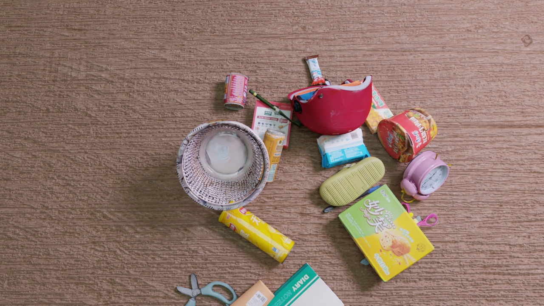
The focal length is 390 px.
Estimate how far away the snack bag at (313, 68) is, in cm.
118.4
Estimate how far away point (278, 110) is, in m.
1.118
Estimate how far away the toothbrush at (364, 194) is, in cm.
110.7
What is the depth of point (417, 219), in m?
1.065
